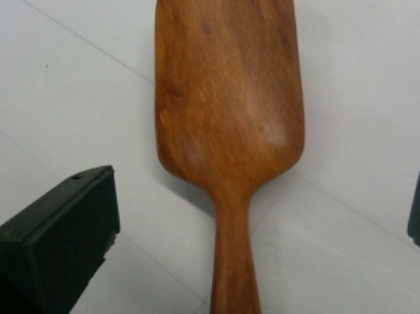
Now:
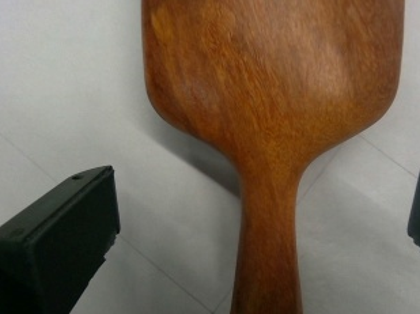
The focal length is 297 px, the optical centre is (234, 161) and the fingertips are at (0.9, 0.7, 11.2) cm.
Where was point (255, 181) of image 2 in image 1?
[220, 205]
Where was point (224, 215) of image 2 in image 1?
[206, 231]
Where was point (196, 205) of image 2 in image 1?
[188, 225]
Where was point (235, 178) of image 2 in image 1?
[210, 205]
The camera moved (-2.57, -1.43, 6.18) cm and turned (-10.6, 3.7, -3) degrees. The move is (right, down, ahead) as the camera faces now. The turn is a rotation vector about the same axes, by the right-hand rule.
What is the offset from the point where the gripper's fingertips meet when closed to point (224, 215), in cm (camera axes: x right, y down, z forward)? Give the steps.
In image 1: (206, 231)
Lens distortion: small
Corrected for the turn = (206, 231) rotated by (10.6, -3.7, 3) degrees = (185, 173)
Parallax in y = 173 − 215 = -42 px
Pixels from centre = 173 − 161 = 12 px
Depth = (focal length × move down − pixels from centre × move ahead) / parallax = (297 × (-1.43) − 12 × 6.18) / (-42) = (-424.71 − 74.16) / (-42) = -498.87 / (-42) = 11.9 cm
Right of the camera = (x − centre x) × depth / focal length = (224 − 234) × 11.9 / 297 = -0.4 cm
Down from the camera = (y − centre y) × depth / focal length = (215 − 161) × 11.9 / 297 = 2.2 cm
From the fingertips = (right, down, depth) − fingertips = (-0.4, 2.2, 11.9) − (0.9, 0.7, 11.2) = (-1.3, 1.5, 0.7) cm
Between the fingers? maybe
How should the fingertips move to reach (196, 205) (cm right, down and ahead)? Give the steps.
In image 1: (188, 225)
Lens distortion: small
Corrected for the turn = (188, 225) rotated by (10.6, -3.7, 3) degrees = (167, 167)
Parallax in y = 167 − 205 = -38 px
Pixels from centre = 167 − 161 = 6 px
Depth = (focal length × move down − pixels from centre × move ahead) / parallax = (297 × (-1.43) − 6 × 6.18) / (-38) = (-424.71 − 37.08) / (-38) = -461.79 / (-38) = 12.2 cm
Right of the camera = (x − centre x) × depth / focal length = (196 − 234) × 12.2 / 297 = -1.6 cm
Down from the camera = (y − centre y) × depth / focal length = (205 − 161) × 12.2 / 297 = 1.8 cm
From the fingertips = (right, down, depth) − fingertips = (-1.6, 1.8, 12.2) − (0.9, 0.7, 11.2) = (-2.5, 1.1, 1.0) cm
Between the fingers? maybe
